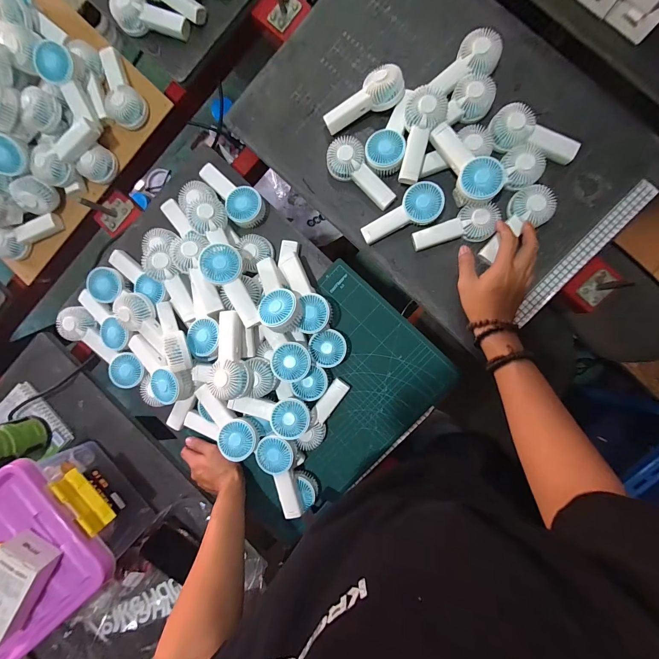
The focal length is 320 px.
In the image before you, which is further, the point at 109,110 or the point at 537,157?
the point at 109,110

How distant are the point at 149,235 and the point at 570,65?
0.776m

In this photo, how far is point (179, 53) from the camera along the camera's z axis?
608 millimetres

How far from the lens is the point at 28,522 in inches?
19.91

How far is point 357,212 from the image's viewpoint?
22.49 inches

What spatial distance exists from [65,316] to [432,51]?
814mm

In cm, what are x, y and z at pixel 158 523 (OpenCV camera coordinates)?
(-31.9, 36.3, 59.8)

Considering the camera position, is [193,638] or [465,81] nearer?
[193,638]

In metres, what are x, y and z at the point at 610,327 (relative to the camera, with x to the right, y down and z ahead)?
(0.674, -0.005, 0.768)

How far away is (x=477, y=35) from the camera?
1.628 feet

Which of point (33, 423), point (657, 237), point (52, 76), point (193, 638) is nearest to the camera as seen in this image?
point (193, 638)

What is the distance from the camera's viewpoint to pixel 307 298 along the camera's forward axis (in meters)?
0.517

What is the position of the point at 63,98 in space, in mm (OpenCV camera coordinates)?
(-471, -408, 566)

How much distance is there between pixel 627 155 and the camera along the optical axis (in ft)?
1.701

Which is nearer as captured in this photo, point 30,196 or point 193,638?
point 193,638

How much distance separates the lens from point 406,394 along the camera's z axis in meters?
0.567

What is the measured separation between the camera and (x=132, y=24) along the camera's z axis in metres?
0.595

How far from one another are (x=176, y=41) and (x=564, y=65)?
0.689 m

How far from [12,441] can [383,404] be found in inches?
26.10

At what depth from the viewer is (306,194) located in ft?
1.894

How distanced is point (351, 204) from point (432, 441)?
1.492 ft

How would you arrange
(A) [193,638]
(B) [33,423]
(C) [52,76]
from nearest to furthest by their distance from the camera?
(A) [193,638] → (C) [52,76] → (B) [33,423]

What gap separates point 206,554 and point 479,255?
2.010ft
